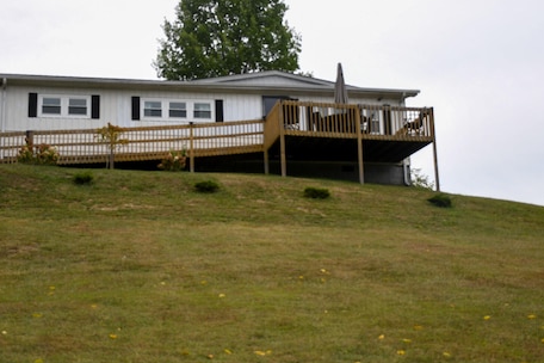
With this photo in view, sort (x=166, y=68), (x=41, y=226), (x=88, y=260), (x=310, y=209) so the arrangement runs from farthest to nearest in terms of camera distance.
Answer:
(x=166, y=68)
(x=310, y=209)
(x=41, y=226)
(x=88, y=260)

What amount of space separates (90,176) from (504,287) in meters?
11.4

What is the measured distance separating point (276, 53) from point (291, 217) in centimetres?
2520

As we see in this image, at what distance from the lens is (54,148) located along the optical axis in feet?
73.7

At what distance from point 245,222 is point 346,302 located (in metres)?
7.31

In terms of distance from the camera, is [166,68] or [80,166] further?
[166,68]

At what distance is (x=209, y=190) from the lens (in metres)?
19.3

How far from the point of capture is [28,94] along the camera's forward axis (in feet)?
81.7

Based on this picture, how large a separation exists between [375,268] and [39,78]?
16036 mm

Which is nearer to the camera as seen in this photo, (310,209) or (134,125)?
(310,209)

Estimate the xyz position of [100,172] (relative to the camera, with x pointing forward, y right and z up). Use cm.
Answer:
(2042, -448, 23)

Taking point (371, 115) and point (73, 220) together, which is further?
point (371, 115)

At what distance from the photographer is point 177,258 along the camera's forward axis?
40.4 ft

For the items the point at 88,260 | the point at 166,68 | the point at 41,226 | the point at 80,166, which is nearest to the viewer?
the point at 88,260

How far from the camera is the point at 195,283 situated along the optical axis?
10.5m

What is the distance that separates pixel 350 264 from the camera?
12.3m

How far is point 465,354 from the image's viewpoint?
757cm

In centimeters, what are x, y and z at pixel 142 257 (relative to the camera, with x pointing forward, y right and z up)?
(1241, -205, -120)

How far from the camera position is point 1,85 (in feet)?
81.1

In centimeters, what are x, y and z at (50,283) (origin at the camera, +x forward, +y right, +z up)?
(1057, -300, -138)

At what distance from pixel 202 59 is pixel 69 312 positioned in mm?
31897

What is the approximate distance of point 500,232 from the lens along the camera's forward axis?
1767 centimetres

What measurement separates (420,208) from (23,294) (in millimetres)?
11924
